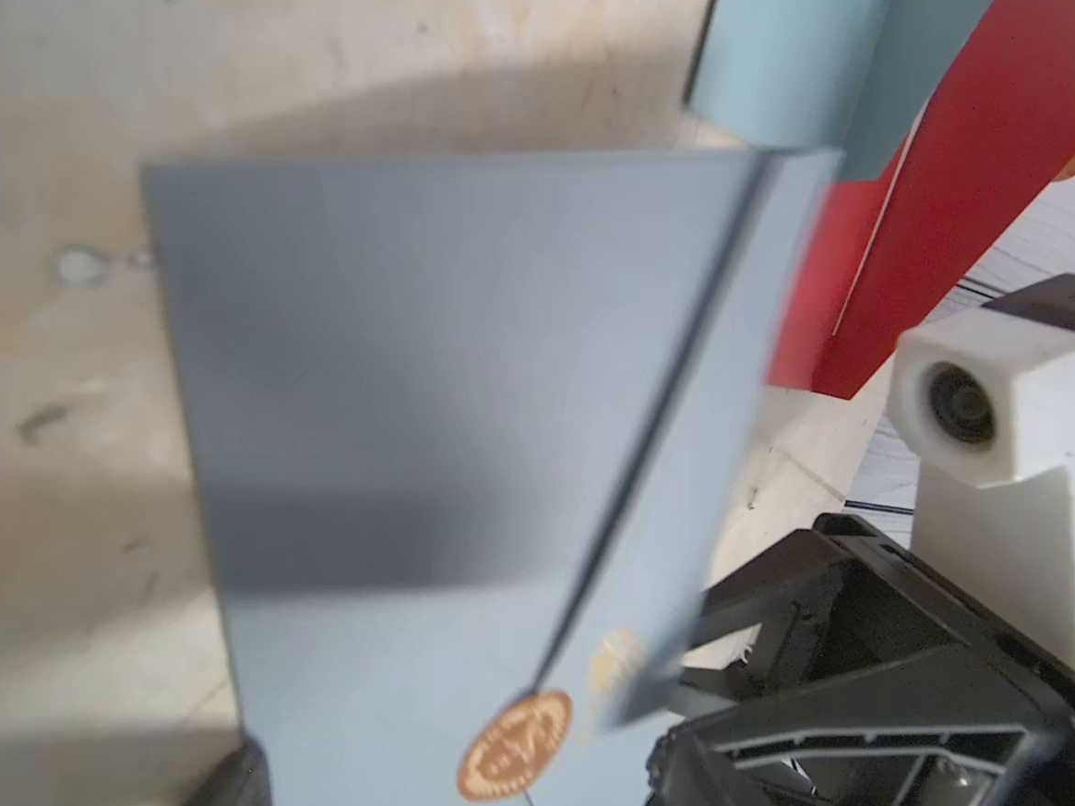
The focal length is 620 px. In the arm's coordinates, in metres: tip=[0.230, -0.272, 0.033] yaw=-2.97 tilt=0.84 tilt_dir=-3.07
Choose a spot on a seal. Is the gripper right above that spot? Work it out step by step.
Seal: at (512, 744)
Spot straight below the gripper: (388, 705)
Offset right in the picture: about 0.027 m
Offset up in the picture: about -0.033 m
Picture right, in the arm's axes = (cos(yaw), sin(yaw)) = (cos(-2.97), sin(-2.97)) = (-0.985, -0.171)
Picture up, in the arm's axes = (-sin(yaw), cos(yaw)) = (0.171, -0.985)
Move = offset right * picture right + offset up * picture up = 0.027 * (-0.985, -0.171) + (-0.033) * (0.171, -0.985) = (-0.032, 0.028) m
Goal = tip + move = (0.230, -0.272) + (-0.032, 0.028) = (0.198, -0.244) m
Distance to move = sqrt((-0.032)^2 + 0.028^2) = 0.043 m
Lined up (within 0.02 m)? 0.043 >= 0.02, so no
